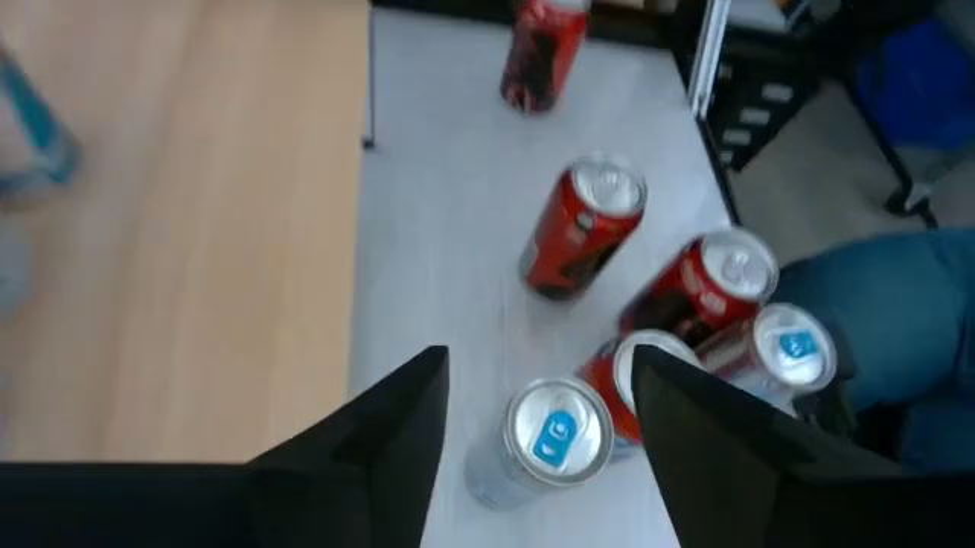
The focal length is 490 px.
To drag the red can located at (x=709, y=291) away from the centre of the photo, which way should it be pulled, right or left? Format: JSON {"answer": "right"}
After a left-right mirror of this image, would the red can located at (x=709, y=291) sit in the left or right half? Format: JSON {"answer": "left"}
